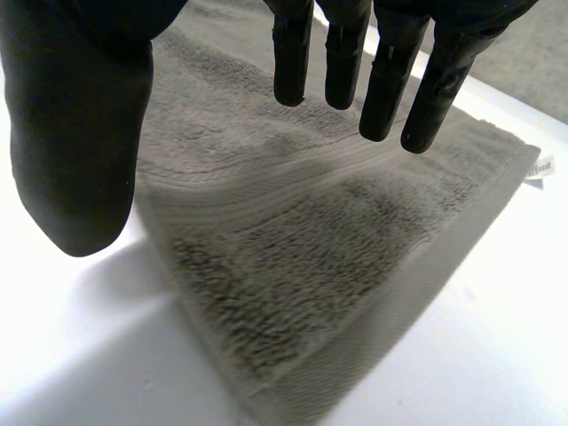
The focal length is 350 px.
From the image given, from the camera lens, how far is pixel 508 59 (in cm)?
60.0

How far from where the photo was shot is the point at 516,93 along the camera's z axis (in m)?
0.61

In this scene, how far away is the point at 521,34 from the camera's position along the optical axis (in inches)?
22.73

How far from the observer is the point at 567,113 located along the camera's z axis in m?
0.58
